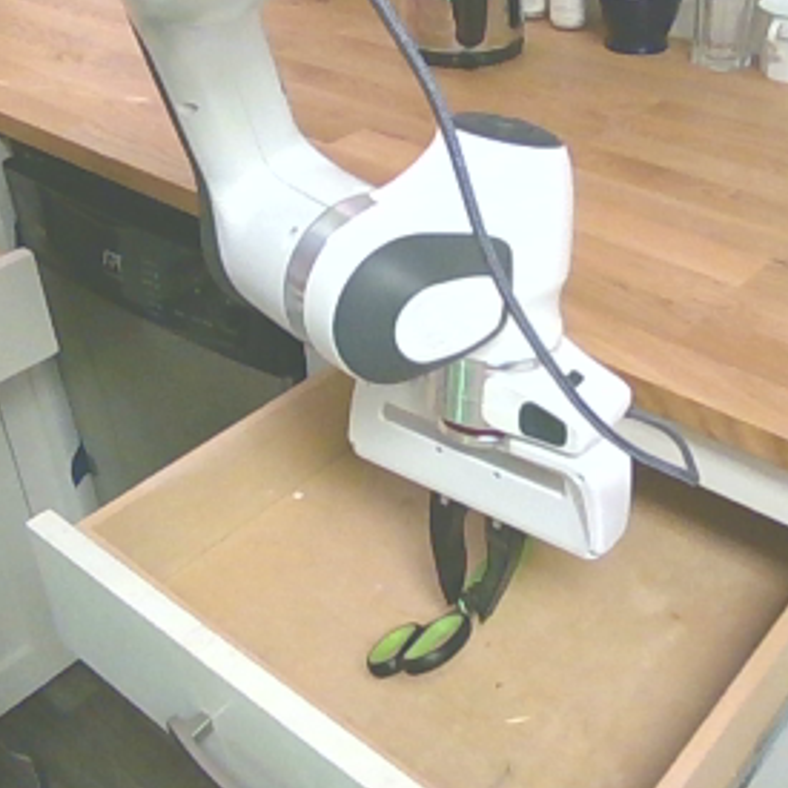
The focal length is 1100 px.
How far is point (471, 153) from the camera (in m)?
0.586
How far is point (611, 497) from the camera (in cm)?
65.5
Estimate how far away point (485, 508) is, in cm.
71.7
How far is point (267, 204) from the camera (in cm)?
60.6
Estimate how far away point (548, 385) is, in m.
0.647
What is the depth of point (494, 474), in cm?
69.2
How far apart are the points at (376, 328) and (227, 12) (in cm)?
17.0
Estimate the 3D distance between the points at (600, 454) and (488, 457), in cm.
7.9
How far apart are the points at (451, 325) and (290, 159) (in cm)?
14.1
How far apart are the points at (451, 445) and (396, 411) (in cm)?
4.7
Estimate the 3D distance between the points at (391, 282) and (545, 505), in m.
0.206
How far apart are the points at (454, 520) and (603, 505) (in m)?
0.129
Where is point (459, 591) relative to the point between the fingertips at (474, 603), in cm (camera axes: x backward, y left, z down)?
0.3, 1.0, -0.9
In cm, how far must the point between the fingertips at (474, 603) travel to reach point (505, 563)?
5.6
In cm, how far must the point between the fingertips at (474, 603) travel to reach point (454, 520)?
7.5
